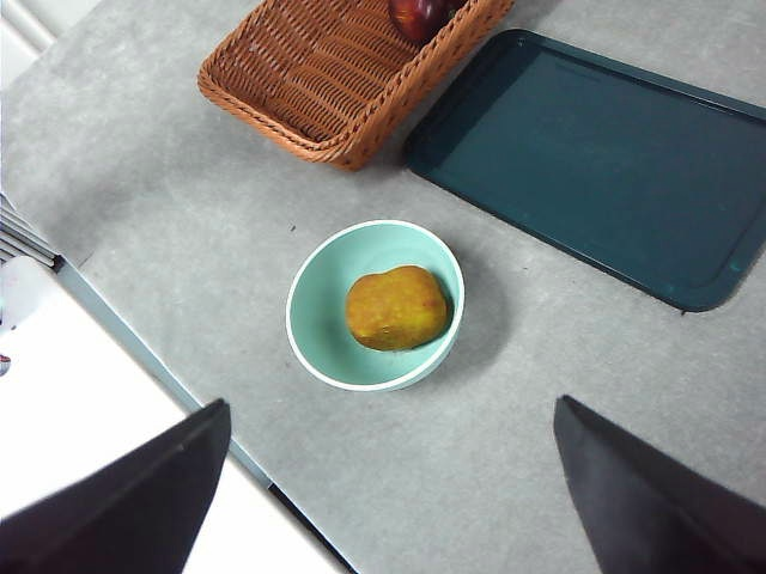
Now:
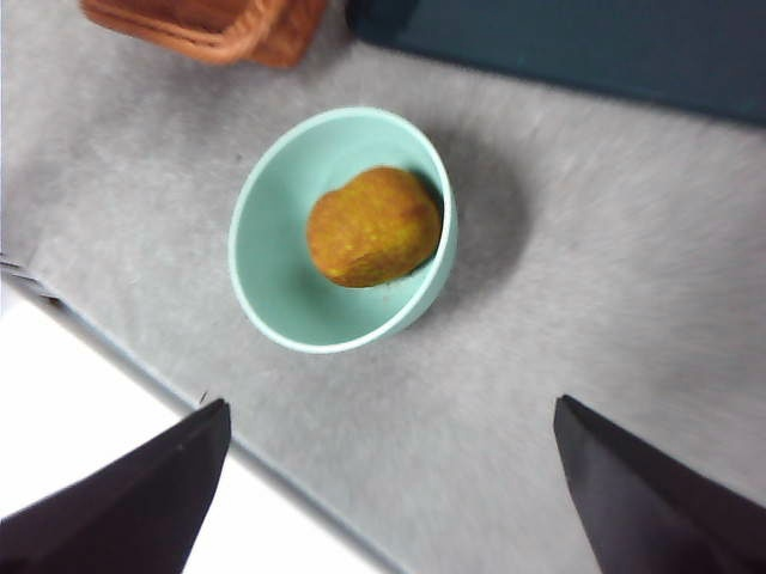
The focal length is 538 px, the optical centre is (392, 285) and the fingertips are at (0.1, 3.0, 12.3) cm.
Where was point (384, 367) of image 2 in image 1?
[378, 414]
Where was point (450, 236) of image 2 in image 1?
[457, 328]
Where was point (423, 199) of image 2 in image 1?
[439, 296]
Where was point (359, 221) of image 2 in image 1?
[391, 301]
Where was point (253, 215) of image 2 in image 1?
[308, 276]
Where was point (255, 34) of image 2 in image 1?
[340, 148]
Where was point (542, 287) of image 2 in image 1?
[509, 380]
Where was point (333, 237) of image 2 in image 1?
[369, 307]
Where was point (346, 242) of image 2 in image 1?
[378, 313]
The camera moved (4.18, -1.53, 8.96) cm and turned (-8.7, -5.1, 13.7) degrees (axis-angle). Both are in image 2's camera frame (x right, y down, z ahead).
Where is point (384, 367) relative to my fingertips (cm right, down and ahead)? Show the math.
Same point in image 1: (378, 414)
Lens distortion: small
Without the rotation = (378, 414) rotated by (8.7, 5.1, -13.7) degrees = (446, 325)
Shift in x = 446 − 384 = 62 px
Pixels from centre = 446 − 392 = 54 px
Depth = (focal length × move right − pixels from centre × move ahead) / shift = (538 × 4.18 − 54 × 8.96) / 62 = (2248.84 − 483.84) / 62 = 1765 / 62 = 28.5 cm
Right of the camera = (x − centre x) × depth / focal length = (384 − 392) × 28.5 / 538 = -0.4 cm
Down from the camera = (y − centre y) × depth / focal length = (367 − 285) × 28.5 / 538 = 4.3 cm
From the fingertips = (right, down, depth) − fingertips = (-0.4, 4.3, 28.5) − (0.1, 3.0, 12.3) = (-0.5, 1.3, 16.2) cm
Would the fingertips close on that exact spot? no
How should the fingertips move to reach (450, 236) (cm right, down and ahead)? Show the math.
Same point in image 1: (457, 328)
Lens distortion: small
Without the rotation = (457, 328) rotated by (8.7, 5.1, -13.7) degrees = (505, 224)
Shift in x = 505 − 450 = 55 px
Pixels from centre = 505 − 392 = 113 px
Depth = (focal length × move right − pixels from centre × move ahead) / shift = (538 × 4.18 − 113 × 8.96) / 55 = (2248.84 − 1012.48) / 55 = 1236.36 / 55 = 22.5 cm
Right of the camera = (x − centre x) × depth / focal length = (450 − 392) × 22.5 / 538 = 2.4 cm
Down from the camera = (y − centre y) × depth / focal length = (236 − 285) × 22.5 / 538 = -2.0 cm
From the fingertips = (right, down, depth) − fingertips = (2.4, -2.0, 22.5) − (0.1, 3.0, 12.3) = (2.3, -5.0, 10.2) cm
Would the fingertips close on that exact spot? no
